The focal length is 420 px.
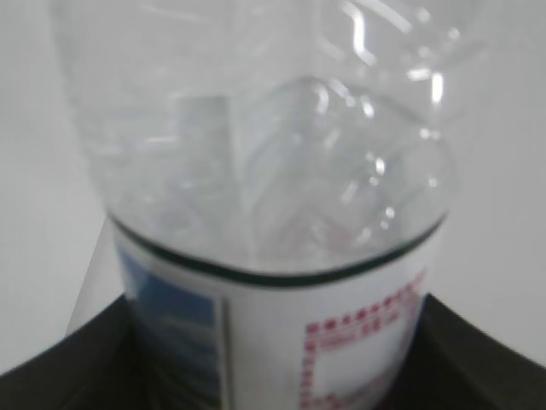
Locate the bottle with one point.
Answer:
(273, 213)

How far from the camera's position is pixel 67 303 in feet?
1.50

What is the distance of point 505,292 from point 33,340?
41.9 centimetres

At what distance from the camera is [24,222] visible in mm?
392

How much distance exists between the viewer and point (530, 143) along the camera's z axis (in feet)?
1.06

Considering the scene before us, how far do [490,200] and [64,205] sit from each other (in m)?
0.41

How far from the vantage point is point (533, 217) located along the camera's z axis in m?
0.31

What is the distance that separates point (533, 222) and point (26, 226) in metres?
0.43

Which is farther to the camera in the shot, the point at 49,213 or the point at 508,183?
the point at 49,213

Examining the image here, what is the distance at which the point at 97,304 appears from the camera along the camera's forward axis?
0.46m

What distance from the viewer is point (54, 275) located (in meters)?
0.43

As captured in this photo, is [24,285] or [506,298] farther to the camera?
[24,285]

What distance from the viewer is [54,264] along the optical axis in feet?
1.42

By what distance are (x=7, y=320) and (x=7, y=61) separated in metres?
0.23

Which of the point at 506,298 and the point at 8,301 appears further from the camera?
the point at 8,301

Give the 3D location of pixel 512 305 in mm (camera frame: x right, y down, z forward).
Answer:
(164, 80, 292)

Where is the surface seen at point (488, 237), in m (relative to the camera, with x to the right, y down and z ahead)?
(0.157, 0.036, 0.311)

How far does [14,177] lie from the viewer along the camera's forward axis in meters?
0.38
